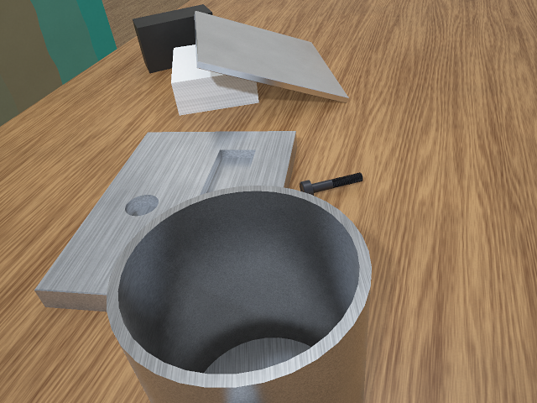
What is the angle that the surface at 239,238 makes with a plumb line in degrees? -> 0
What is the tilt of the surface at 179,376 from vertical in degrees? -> 90
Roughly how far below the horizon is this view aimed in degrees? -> 38
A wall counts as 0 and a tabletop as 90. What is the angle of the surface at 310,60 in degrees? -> 67
